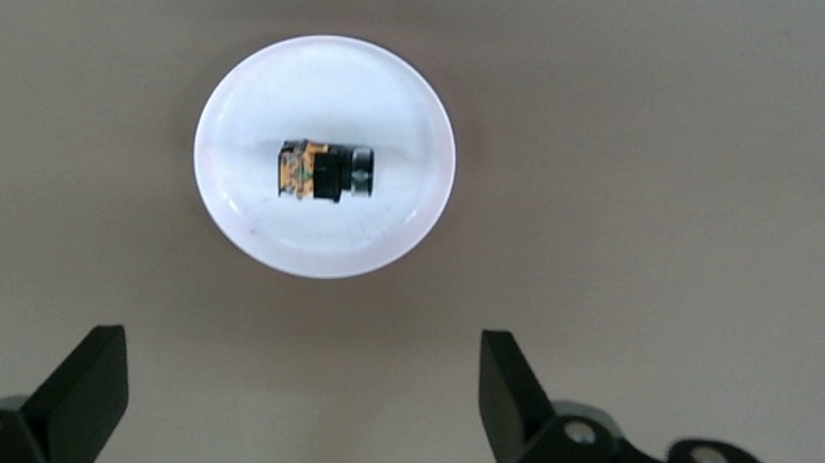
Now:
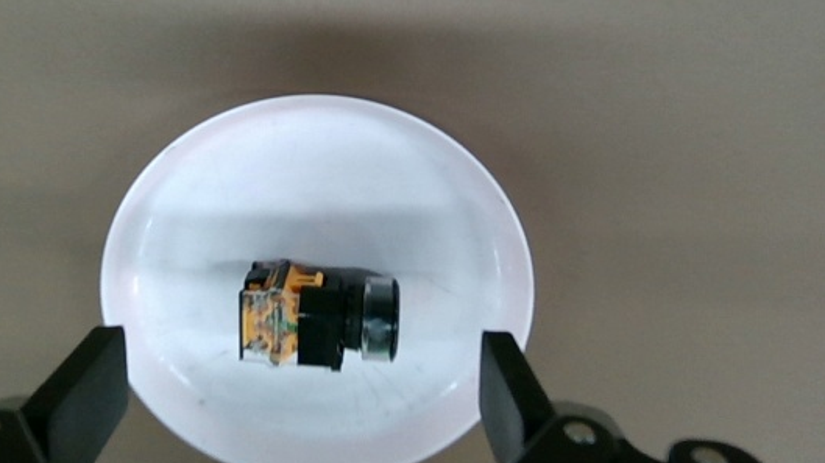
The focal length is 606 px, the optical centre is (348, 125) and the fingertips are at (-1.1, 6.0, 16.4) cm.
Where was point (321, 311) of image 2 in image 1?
[327, 166]
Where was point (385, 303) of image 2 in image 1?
[365, 162]
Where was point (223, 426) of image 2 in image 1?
[267, 244]
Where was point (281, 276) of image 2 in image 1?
[303, 147]
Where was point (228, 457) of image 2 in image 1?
[270, 262]
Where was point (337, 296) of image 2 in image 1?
[336, 158]
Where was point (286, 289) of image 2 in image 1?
[306, 153]
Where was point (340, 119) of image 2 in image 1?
[339, 50]
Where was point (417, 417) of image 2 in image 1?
[386, 239]
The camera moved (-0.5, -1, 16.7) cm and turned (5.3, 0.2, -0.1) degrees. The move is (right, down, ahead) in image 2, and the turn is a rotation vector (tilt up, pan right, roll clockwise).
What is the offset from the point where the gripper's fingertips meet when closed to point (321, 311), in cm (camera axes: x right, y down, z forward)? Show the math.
Same point in image 1: (327, 166)
Lens distortion: small
Without the rotation = (327, 166) rotated by (-5.3, -0.2, 0.1) degrees = (325, 223)
Disparity in y = 223 - 311 = -88 px
Pixels from centre = 223 - 125 = 98 px
Depth = (focal length · move down - pixels from centre · move ahead) / disparity = (606 · (-1) - 98 · 16.7) / (-88) = (-606 - 1636.6) / (-88) = -2242.6 / (-88) = 25.5 cm
Right of the camera = (x - centre x) · depth / focal length = (321 - 348) · 25.5 / 606 = -1.1 cm
Down from the camera = (y - centre y) · depth / focal length = (311 - 125) · 25.5 / 606 = 7.8 cm
Offset = (right, down, depth) - fingertips = (-1.1, 7.8, 25.5) - (-1.1, 6.0, 16.4) = (0.0, 1.8, 9.1) cm
Is that point where the fingertips would close? no
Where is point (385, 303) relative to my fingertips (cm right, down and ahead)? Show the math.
Same point in image 1: (365, 162)
Lens distortion: small
Without the rotation = (365, 162) rotated by (-5.3, -0.2, 0.1) degrees = (363, 219)
Disparity in y = 219 - 303 = -84 px
Pixels from centre = 219 - 125 = 94 px
Depth = (focal length · move down - pixels from centre · move ahead) / disparity = (606 · (-1) - 94 · 16.7) / (-84) = (-606 - 1569.8) / (-84) = -2175.8 / (-84) = 25.9 cm
Right of the camera = (x - centre x) · depth / focal length = (385 - 348) · 25.9 / 606 = 1.6 cm
Down from the camera = (y - centre y) · depth / focal length = (303 - 125) · 25.9 / 606 = 7.6 cm
Offset = (right, down, depth) - fingertips = (1.6, 7.6, 25.9) - (-1.1, 6.0, 16.4) = (2.7, 1.6, 9.5) cm
Is that point where the fingertips would close? no
